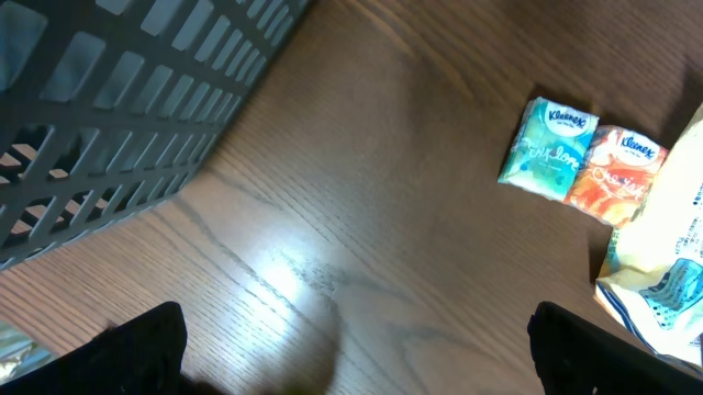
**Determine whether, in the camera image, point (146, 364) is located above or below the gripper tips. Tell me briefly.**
In the camera image, point (146, 364) is below the gripper tips.

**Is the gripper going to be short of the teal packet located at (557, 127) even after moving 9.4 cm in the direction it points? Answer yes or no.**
Yes.

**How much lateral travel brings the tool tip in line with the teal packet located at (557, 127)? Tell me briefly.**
16.3 cm right or so.

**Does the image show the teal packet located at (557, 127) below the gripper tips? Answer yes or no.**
No.

